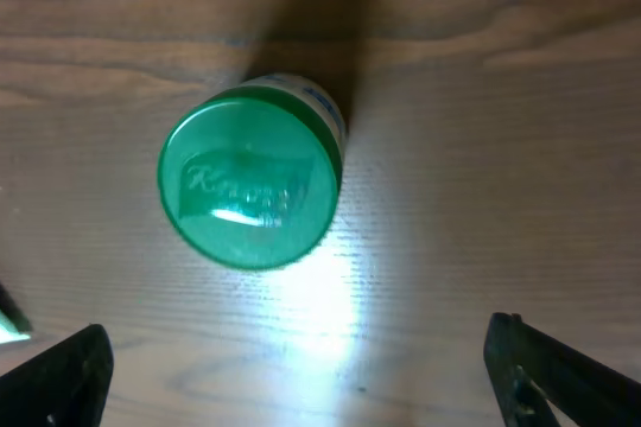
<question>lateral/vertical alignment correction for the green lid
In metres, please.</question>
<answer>0.013m left and 0.033m up</answer>
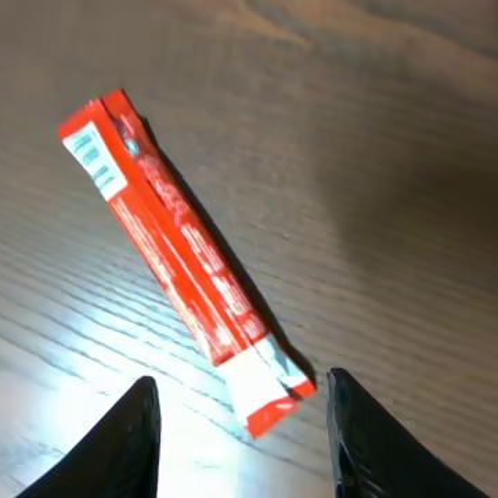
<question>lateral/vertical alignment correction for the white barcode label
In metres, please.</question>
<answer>0.065m left and 0.031m up</answer>
